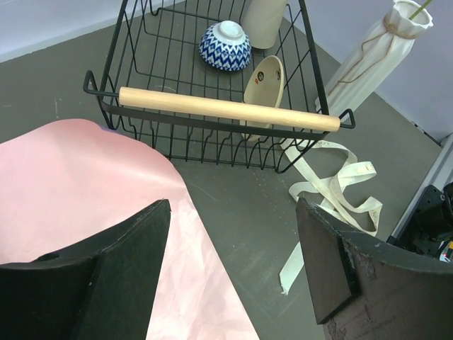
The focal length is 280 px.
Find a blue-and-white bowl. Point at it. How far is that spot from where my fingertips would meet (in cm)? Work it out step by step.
Where the fingertips would meet: at (231, 206), depth: about 14.9 cm
Blue-and-white bowl: at (224, 47), depth: about 54.8 cm
Ahead = object depth - fingertip depth = 54.8 - 14.9 = 39.9 cm
Right of the fingertips: about -1.3 cm
Down from the fingertips: about -26.3 cm
Straight-line distance = sqrt(ahead^2 + right^2 + down^2) = sqrt(39.9^2 + (-1.3)^2 + (-26.3)^2) = 47.8 cm
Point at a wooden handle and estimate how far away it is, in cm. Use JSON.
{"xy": [131, 97], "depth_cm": 27.8}
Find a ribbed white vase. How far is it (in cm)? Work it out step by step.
Location: (389, 40)
Edge pixels: (358, 45), (390, 72)
Size in pixels = sqrt((390 - 358)^2 + (72 - 45)^2) = 42 px
True size: about 7.2 cm
Distance = focal length * true size / size in pixels = 280 * 7.2 / 42 = 48.0 cm
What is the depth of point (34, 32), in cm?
51.8
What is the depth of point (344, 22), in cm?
72.6
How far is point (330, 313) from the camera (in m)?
0.098
